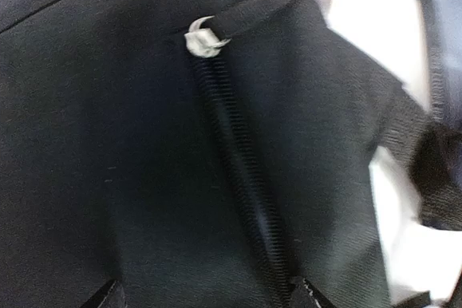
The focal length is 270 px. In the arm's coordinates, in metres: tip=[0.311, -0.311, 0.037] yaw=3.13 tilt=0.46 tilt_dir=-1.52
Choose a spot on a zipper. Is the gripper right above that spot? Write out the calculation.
Zipper: at (237, 177)
Going straight down, the gripper lands at: (212, 280)
Offset right in the picture ≈ 0.010 m
Offset up in the picture ≈ 0.043 m
Picture right, in the arm's axes = (cos(yaw), sin(yaw)) = (cos(3.13), sin(3.13)) = (-1.000, 0.012)
Picture up, in the arm's axes = (-sin(yaw), cos(yaw)) = (-0.012, -1.000)
Move = offset right · picture right + offset up · picture up = 0.010 · (-1.000, 0.012) + 0.043 · (-0.012, -1.000) = (-0.011, -0.043) m
New position = tip + move = (0.311, -0.311) + (-0.011, -0.043) = (0.300, -0.354) m
Length of the move = √((-0.011)² + (-0.043)²) = 0.044 m
Lined up (within 0.02 m)? 0.044 ≥ 0.02, so no
